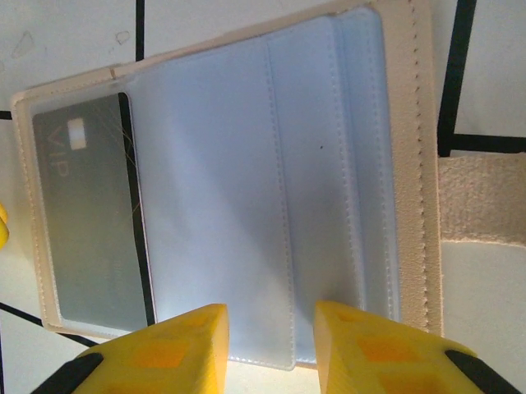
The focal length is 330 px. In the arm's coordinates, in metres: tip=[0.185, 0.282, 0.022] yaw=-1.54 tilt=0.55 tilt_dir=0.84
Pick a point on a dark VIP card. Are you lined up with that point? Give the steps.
Dark VIP card: at (85, 139)
Where the gripper would land: (276, 313)
Offset right in the picture: about -0.074 m
Offset up in the picture: about 0.056 m
Picture right, in the arm's axes = (cos(yaw), sin(yaw)) = (cos(-1.54), sin(-1.54)) = (0.031, -1.000)
Picture up, in the arm's axes = (-sin(yaw), cos(yaw)) = (1.000, 0.031)
Move = offset right * picture right + offset up * picture up = -0.074 * (0.031, -1.000) + 0.056 * (1.000, 0.031) = (0.054, 0.076) m
Target = tip + move = (0.185, 0.282) + (0.054, 0.076) = (0.239, 0.358) m
Distance to move = sqrt(0.054^2 + 0.076^2) = 0.093 m
Lined up (within 0.02 m)? 0.093 >= 0.02, so no
